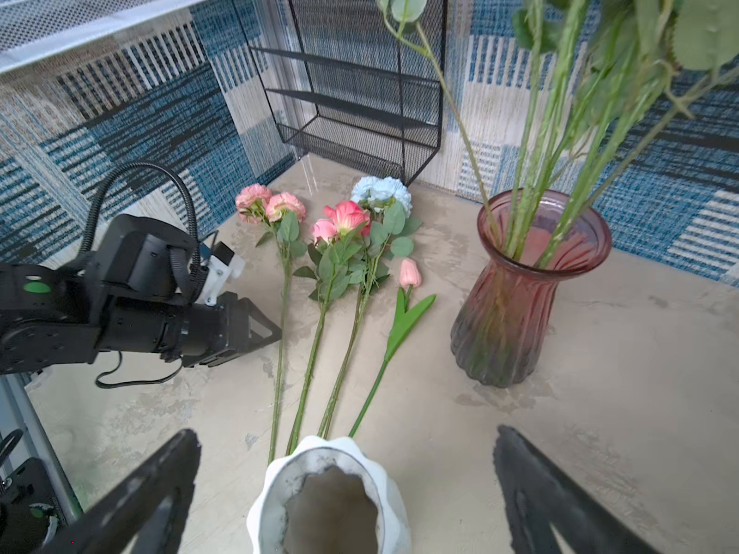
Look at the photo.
1. What depth would a depth sensor at the camera report for point [274, 416]?
40.7 centimetres
2. I need the actual distance from point [449, 364] to point [181, 50], not the on-screen one.
68.3 centimetres
3. Distance of point [667, 307] from the lens?
46.0 centimetres
4. depth from camera for point [181, 50]
54.3 centimetres
5. I'm wondering how far point [274, 416] is from point [708, 356].
54.9 centimetres
6. How far away does point [252, 334] sit from the point where this was shot?
38.2 centimetres
